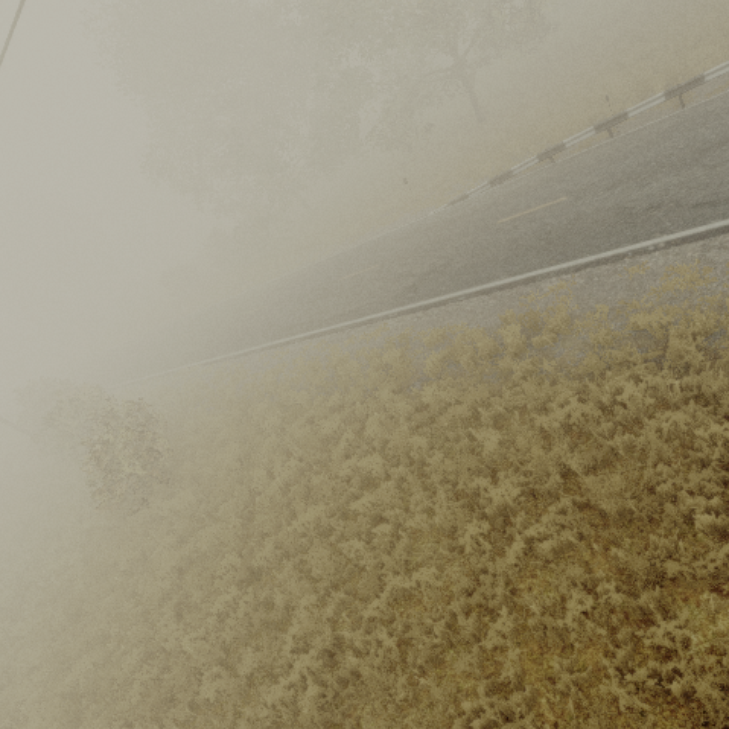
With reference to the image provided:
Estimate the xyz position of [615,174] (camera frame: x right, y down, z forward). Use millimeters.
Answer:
(7122, -5465, 14401)

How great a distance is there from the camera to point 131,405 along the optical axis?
1835 cm

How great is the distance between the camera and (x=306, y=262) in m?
28.0

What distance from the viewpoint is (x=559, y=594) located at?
7031mm

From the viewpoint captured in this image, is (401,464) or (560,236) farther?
(560,236)

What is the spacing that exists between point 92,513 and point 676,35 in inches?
1200

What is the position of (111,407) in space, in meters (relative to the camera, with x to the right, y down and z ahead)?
(-9.88, 1.65, 18.31)

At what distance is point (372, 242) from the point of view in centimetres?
2299

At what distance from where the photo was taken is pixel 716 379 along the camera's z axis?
824 cm

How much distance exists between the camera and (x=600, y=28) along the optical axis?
2832 centimetres

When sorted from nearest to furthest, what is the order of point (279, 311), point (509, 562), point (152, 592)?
point (509, 562) < point (152, 592) < point (279, 311)

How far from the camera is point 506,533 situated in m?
8.11

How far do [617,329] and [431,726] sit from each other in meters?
7.70

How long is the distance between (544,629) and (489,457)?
10.7 ft

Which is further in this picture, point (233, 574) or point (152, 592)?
point (152, 592)

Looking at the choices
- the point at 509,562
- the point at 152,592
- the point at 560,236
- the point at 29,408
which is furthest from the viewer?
the point at 29,408

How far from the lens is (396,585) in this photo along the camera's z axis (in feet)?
26.7

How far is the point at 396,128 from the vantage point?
92.0ft

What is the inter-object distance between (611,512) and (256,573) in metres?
7.06

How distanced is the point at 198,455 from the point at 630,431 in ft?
42.1

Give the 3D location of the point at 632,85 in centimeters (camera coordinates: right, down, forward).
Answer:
(1039, -1092, 1966)

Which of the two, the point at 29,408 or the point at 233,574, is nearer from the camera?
the point at 233,574

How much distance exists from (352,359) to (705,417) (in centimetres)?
905
